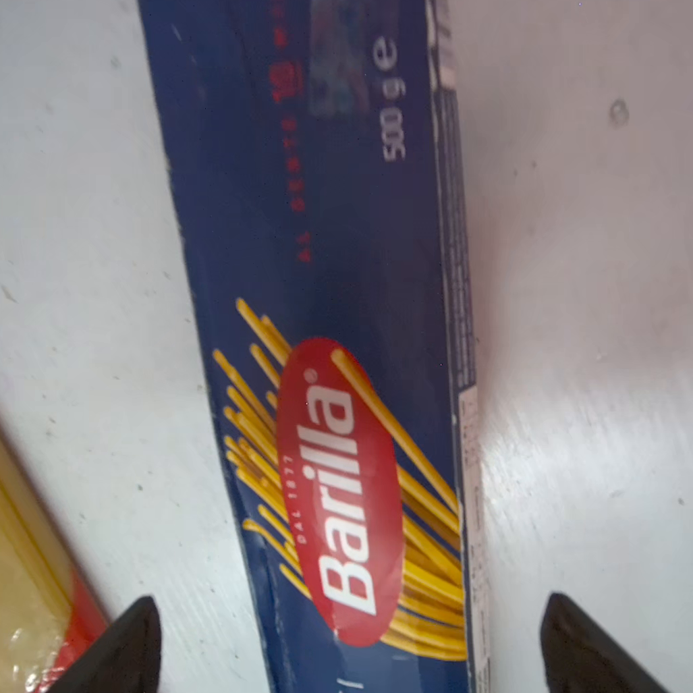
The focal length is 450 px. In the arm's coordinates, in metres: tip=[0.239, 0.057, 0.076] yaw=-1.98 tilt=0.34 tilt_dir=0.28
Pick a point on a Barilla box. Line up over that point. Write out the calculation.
Barilla box: pixel (299, 52)
Going straight down, the gripper lands at: (376, 544)
Offset right in the picture ~ -0.017 m
Offset up in the picture ~ 0.110 m
Picture right, in the arm's axes = (cos(yaw), sin(yaw)) = (cos(-1.98), sin(-1.98)) = (-0.398, -0.917)
Picture up, in the arm's axes = (-sin(yaw), cos(yaw)) = (0.917, -0.398)
Move = offset right * picture right + offset up * picture up = -0.017 * (-0.398, -0.917) + 0.110 * (0.917, -0.398) = (0.108, -0.028) m
New position = tip + move = (0.239, 0.057) + (0.108, -0.028) = (0.347, 0.029) m
Distance to move = sqrt(0.108**2 + (-0.028)**2) = 0.112 m
Already lined up (within 0.02 m)? 0.112 >= 0.02, so no
